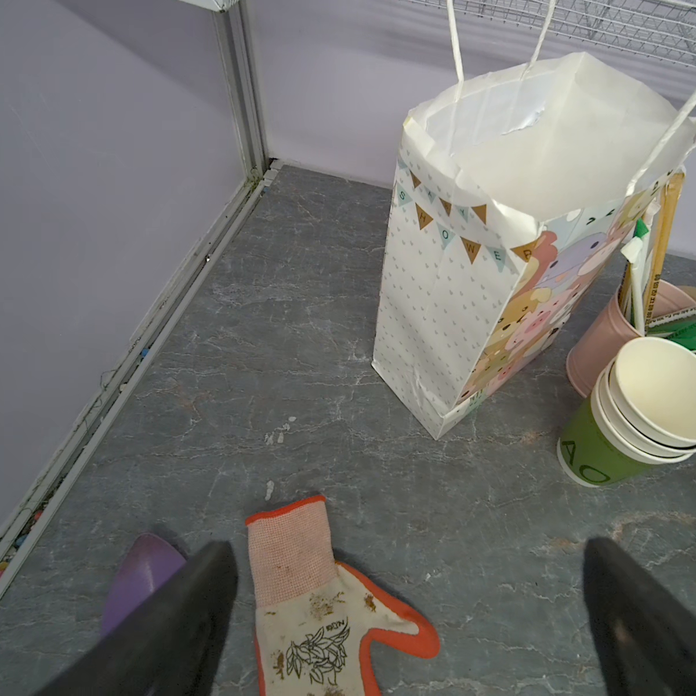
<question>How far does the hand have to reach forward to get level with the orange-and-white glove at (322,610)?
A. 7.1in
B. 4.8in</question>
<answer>B</answer>
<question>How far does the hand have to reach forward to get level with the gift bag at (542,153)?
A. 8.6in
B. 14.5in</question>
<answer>B</answer>
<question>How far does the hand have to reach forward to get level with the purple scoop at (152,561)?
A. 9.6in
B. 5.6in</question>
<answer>B</answer>
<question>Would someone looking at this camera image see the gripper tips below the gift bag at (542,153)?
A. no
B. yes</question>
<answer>B</answer>
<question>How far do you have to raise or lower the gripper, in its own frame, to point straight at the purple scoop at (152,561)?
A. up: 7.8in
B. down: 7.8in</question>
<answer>B</answer>
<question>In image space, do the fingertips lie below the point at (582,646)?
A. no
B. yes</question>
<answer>A</answer>
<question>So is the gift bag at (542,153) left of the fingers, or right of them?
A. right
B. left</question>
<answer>A</answer>
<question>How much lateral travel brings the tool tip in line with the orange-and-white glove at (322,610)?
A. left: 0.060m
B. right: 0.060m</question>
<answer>A</answer>
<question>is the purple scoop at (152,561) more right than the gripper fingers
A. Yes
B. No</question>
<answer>B</answer>
